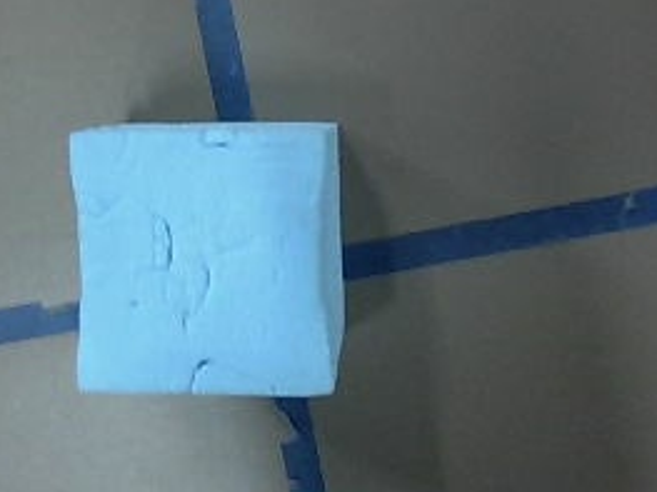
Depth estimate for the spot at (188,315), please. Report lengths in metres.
0.264 metres
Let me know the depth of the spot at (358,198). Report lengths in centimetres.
31.7 centimetres
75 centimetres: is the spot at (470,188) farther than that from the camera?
no
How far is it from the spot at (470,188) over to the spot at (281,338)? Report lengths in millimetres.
81 millimetres
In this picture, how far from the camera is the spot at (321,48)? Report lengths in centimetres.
31.1 centimetres
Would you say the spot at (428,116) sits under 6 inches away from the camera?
no
